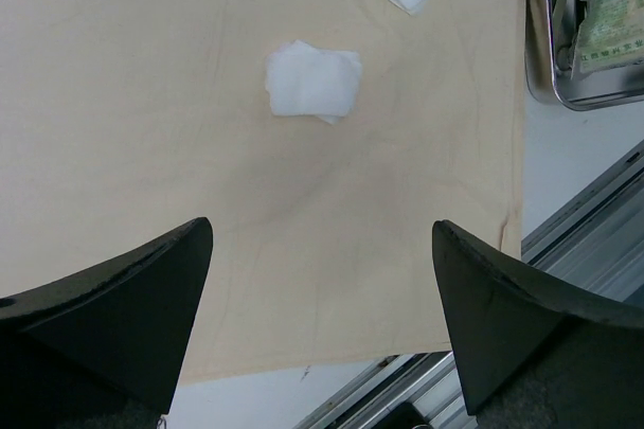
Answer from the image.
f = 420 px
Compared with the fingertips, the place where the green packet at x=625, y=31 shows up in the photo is higher.
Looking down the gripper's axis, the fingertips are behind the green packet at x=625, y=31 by 8.8 inches.
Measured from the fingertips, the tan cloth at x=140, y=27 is 10.4 inches away.
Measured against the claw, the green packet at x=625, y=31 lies right.
